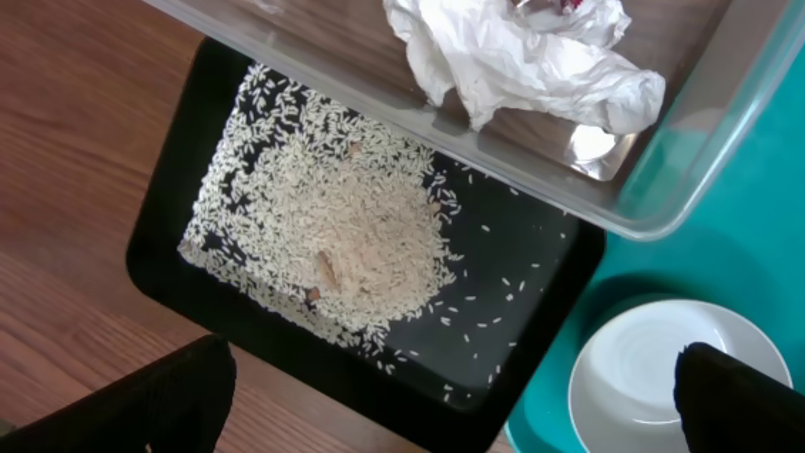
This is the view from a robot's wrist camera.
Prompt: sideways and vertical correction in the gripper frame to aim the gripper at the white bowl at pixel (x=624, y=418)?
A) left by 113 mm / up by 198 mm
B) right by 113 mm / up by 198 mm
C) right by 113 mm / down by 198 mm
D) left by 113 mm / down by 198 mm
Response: C

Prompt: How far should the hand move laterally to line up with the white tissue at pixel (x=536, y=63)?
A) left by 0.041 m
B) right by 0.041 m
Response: B

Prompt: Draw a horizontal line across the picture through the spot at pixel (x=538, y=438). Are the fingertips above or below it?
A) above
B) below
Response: A

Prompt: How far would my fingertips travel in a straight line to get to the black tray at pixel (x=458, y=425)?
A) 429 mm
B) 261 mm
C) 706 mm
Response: B

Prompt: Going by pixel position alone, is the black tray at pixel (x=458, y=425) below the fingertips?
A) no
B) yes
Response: B

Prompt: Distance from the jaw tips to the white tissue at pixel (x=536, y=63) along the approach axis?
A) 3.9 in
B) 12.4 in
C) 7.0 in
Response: C

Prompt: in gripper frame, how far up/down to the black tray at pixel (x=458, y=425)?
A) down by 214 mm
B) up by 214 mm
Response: A

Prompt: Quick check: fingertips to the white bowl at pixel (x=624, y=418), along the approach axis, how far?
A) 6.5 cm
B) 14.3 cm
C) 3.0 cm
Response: B

